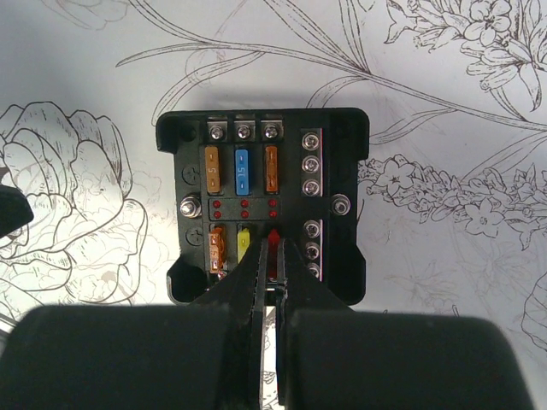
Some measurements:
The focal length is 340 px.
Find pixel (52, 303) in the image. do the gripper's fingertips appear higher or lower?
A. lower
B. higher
B
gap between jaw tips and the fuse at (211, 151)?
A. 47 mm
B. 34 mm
A
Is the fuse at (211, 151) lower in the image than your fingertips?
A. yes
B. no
B
